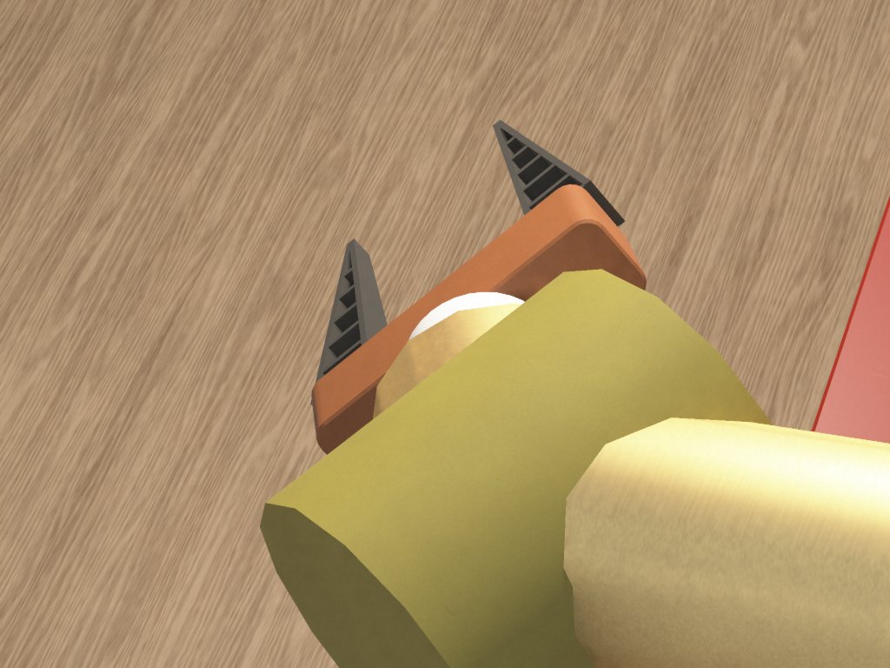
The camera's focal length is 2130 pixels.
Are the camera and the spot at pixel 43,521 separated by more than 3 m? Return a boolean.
false
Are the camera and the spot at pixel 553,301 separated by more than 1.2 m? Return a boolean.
false
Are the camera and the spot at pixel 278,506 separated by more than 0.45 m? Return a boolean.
true
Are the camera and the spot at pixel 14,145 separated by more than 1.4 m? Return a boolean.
true
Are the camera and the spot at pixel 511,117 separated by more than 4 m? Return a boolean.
false
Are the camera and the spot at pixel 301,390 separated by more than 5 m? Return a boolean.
false
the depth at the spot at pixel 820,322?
about 2.25 m
